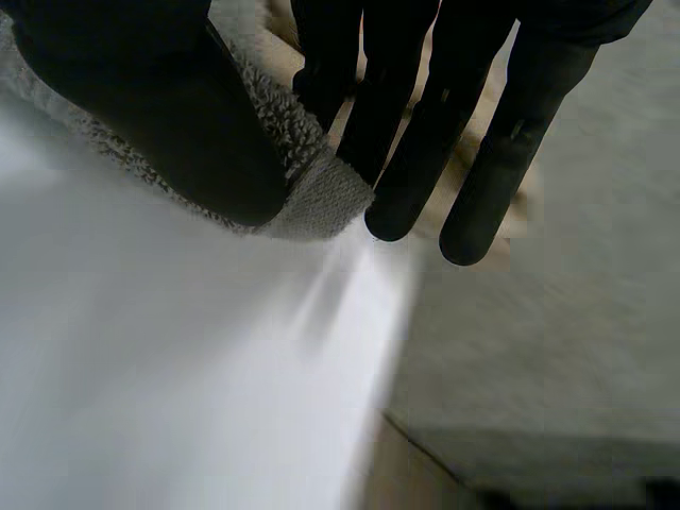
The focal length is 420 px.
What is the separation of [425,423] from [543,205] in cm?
76.3

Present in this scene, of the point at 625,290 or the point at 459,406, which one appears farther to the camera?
the point at 459,406

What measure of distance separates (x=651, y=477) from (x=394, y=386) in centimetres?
65.1

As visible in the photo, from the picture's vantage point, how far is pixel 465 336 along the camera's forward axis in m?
0.924

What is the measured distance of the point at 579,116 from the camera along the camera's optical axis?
587 millimetres

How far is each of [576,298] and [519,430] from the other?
0.483 m

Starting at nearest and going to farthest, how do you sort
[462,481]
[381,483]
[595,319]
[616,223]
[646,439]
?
1. [616,223]
2. [595,319]
3. [646,439]
4. [381,483]
5. [462,481]

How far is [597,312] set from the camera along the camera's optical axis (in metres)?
0.777

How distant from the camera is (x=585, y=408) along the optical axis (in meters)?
0.941

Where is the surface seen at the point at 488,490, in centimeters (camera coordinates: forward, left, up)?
(130.7, -47.8, -75.3)

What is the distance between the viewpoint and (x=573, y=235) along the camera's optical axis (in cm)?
69.9

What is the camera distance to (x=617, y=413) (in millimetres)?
918

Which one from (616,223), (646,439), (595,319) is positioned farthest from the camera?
(646,439)

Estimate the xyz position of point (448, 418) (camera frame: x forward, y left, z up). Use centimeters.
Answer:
(113.7, -30.7, -45.4)

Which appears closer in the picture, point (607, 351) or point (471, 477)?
point (607, 351)

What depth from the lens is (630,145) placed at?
589 millimetres

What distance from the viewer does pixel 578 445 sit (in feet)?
3.376

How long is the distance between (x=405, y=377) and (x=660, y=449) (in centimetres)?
58.9

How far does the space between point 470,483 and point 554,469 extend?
11.77 inches

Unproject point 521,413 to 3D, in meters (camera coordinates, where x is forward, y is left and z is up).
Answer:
(1.026, -0.456, -0.401)

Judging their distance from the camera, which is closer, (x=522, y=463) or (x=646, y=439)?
(x=646, y=439)

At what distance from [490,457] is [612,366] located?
1.678ft

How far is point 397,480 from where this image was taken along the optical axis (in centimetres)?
116.9
